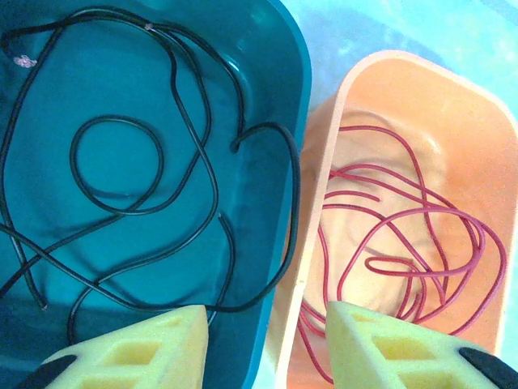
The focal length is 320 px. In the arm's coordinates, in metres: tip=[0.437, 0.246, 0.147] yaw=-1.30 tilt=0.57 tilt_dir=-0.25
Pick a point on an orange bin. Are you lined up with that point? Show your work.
Orange bin: at (421, 81)
Spot straight below the gripper: (209, 260)
Error right in the image ≈ 0.137 m
Error up in the image ≈ 0.118 m
Image right, in the arm's axes = (cos(yaw), sin(yaw)) = (cos(-1.30), sin(-1.30)) = (0.267, -0.964)
Image up, in the arm's axes = (-sin(yaw), cos(yaw)) = (0.964, 0.267)
Move = error right × image right + error up × image up = 0.137 × (0.267, -0.964) + 0.118 × (0.964, 0.267) = (0.150, -0.101) m
Goal = tip + move = (0.437, 0.246) + (0.150, -0.101) = (0.587, 0.145) m
Distance to move = √(0.150² + (-0.101)²) = 0.181 m
Lined up (within 0.02 m)? 0.181 ≥ 0.02, so no
